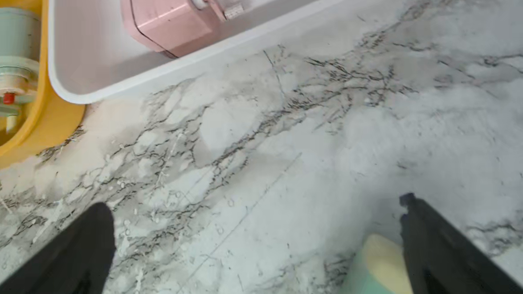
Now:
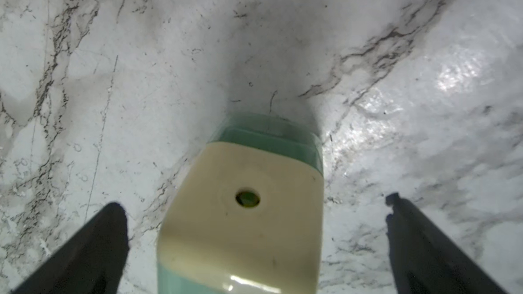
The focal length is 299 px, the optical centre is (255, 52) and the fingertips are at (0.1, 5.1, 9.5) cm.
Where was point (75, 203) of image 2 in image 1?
[198, 250]
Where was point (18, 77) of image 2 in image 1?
[218, 134]
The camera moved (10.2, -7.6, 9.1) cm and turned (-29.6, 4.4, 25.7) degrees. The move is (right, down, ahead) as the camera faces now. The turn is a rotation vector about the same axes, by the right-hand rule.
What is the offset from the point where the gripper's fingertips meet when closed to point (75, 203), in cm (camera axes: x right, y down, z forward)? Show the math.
Same point in image 1: (198, 250)
Lens distortion: small
Without the rotation = (198, 250) rotated by (29.6, -4.4, -25.7) degrees = (232, 86)
Parallax in x = 232 - 75 = 157 px
Pixels from centre = 232 - 255 = -23 px
Depth = (focal length * move right - pixels from centre * move ahead) / parallax = (299 * 10.2 - (-23) * 9.1) / 157 = (3049.8 - (-209.3)) / 157 = 3259.1 / 157 = 20.8 cm
Right of the camera ≈ -12.5 cm
Down from the camera ≈ 9.8 cm
From the fingertips = (right, down, depth) - fingertips = (-12.5, 9.8, 20.8) - (0.1, 5.1, 9.5) = (-12.6, 4.7, 11.3) cm
Would closing now pinch that exact spot? no
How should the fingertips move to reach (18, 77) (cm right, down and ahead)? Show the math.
Same point in image 1: (218, 134)
Lens distortion: small
Without the rotation = (218, 134) rotated by (29.6, -4.4, -25.7) degrees = (200, -5)
Parallax in x = 200 - 18 = 182 px
Pixels from centre = 200 - 255 = -55 px
Depth = (focal length * move right - pixels from centre * move ahead) / parallax = (299 * 10.2 - (-55) * 9.1) / 182 = (3049.8 - (-500.5)) / 182 = 3550.3 / 182 = 19.5 cm
Right of the camera = (x - centre x) * depth / focal length = (18 - 255) * 19.5 / 299 = -15.5 cm
Down from the camera = (y - centre y) * depth / focal length = (77 - 52) * 19.5 / 299 = 1.6 cm
From the fingertips = (right, down, depth) - fingertips = (-15.5, 1.6, 19.5) - (0.1, 5.1, 9.5) = (-15.6, -3.5, 10.0) cm
Would closing now pinch that exact spot? no
